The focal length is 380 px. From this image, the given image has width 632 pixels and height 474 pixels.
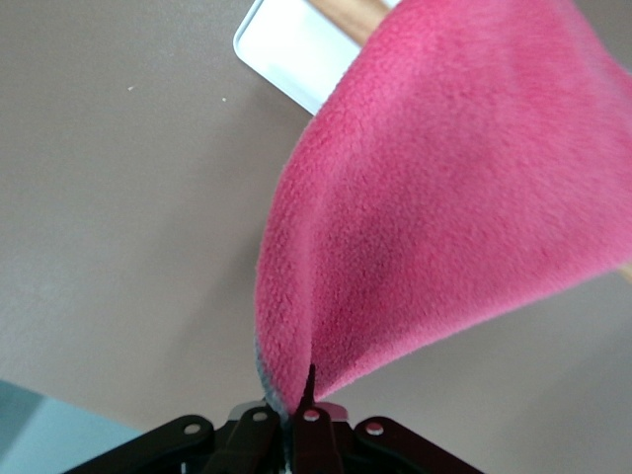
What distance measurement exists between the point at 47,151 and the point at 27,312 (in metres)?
0.125

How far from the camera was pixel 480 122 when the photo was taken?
0.174 metres

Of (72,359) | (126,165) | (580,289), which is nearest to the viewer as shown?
(126,165)

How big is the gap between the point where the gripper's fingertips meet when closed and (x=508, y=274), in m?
0.107

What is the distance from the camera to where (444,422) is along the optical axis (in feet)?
1.246

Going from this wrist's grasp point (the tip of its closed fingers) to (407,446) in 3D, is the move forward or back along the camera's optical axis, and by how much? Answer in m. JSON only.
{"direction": "back", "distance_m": 0.063}

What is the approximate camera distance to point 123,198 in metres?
0.253

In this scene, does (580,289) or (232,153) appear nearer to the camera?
(232,153)

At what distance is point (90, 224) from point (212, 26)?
0.497ft

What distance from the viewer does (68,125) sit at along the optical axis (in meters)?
0.231

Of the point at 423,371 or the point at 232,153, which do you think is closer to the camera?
the point at 232,153

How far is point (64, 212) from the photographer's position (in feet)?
0.827

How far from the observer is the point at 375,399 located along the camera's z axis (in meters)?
0.355

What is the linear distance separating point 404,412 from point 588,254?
0.252 metres

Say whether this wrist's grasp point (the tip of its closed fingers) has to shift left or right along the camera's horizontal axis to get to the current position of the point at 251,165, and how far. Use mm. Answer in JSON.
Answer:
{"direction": "left", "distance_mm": 34}

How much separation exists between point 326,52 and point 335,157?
0.117 meters

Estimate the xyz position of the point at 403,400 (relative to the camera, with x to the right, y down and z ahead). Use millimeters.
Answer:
(80, 150, 360)

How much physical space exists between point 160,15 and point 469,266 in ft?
0.698

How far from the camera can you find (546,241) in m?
0.175

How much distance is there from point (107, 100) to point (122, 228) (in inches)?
3.28

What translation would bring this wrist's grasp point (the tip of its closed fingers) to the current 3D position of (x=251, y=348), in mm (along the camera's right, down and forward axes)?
(-45, 26, 151)

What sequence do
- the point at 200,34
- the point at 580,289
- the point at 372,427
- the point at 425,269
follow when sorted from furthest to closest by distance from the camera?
the point at 580,289, the point at 200,34, the point at 425,269, the point at 372,427

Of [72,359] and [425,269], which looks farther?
[72,359]

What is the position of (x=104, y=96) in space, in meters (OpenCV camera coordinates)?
(-0.128, -0.087, 0.226)

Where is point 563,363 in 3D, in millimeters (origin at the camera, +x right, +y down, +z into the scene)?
(235, 118, 365)

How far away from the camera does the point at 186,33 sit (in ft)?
0.714

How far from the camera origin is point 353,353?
0.157m
